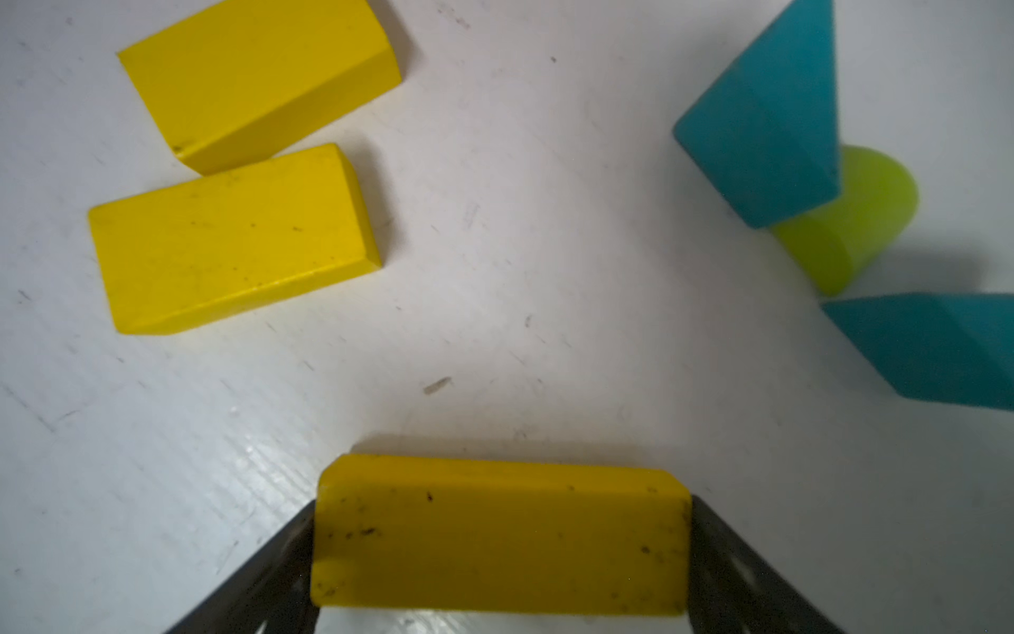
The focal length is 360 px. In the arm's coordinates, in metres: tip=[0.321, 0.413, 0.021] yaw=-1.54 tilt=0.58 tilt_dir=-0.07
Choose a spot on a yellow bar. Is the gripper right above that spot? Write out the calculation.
Yellow bar: pixel (500, 543)
Going straight down, the gripper lands at: (505, 517)
Offset right in the image ≈ -0.003 m
Offset up in the image ≈ 0.002 m
Image right, in the arm's axes = (cos(yaw), sin(yaw)) = (cos(-1.54), sin(-1.54)) = (0.031, -1.000)
Image up, in the arm's axes = (-sin(yaw), cos(yaw)) = (1.000, 0.031)
Move = offset right · image right + offset up · image up = -0.003 · (0.031, -1.000) + 0.002 · (1.000, 0.031) = (0.002, 0.003) m
Target = tip + move = (0.321, 0.413) + (0.002, 0.003) = (0.323, 0.416) m
Length of the move = √(0.002² + 0.003²) = 0.004 m
Lined up (within 0.02 m)? 0.004 < 0.02, so yes
